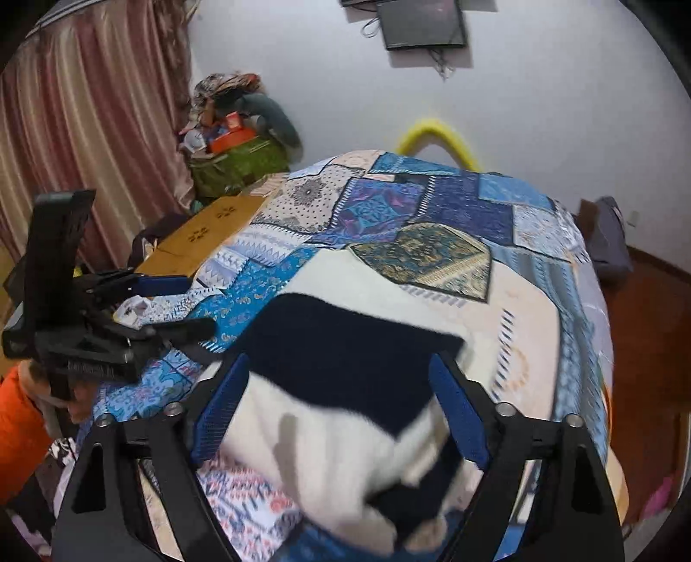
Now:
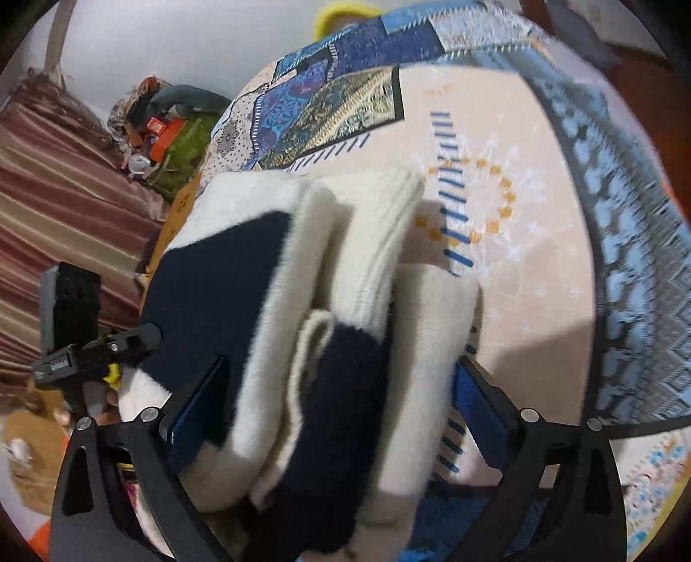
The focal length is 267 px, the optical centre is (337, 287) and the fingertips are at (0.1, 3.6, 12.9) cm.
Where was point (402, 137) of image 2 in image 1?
[484, 316]
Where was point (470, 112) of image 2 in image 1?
[523, 319]
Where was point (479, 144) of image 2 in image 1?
[521, 342]
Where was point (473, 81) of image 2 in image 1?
[532, 298]
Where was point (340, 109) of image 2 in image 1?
[449, 266]
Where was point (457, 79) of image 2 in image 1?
[524, 291]
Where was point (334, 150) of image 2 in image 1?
[440, 297]
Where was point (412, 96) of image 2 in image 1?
[497, 289]
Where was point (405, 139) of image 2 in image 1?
[485, 318]
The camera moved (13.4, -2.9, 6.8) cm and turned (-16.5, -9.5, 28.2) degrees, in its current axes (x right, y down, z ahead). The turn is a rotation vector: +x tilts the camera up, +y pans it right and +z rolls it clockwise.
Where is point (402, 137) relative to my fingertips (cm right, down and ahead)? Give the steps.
In image 1: (484, 316)
Lens distortion: too large to triangulate
Depth by eye ~ 14.5 cm
Right of the camera ~ 4.1 cm
Down from the camera ~ -9.4 cm
Offset = (right, down, depth) - fingertips = (4.1, -9.4, 14.5) - (0.1, 3.6, 12.9) = (4.0, -13.0, 1.6) cm
Would the fingertips close on that exact spot? no
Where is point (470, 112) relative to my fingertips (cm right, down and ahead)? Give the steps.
In image 1: (523, 319)
Lens distortion: too large to triangulate
Depth by eye ~ 11.6 cm
Right of the camera ~ 7.7 cm
Down from the camera ~ -10.2 cm
Offset = (right, down, depth) - fingertips = (7.7, -10.2, 11.6) - (0.1, 3.6, 12.9) = (7.6, -13.8, -1.3) cm
Would the fingertips close on that exact spot? no
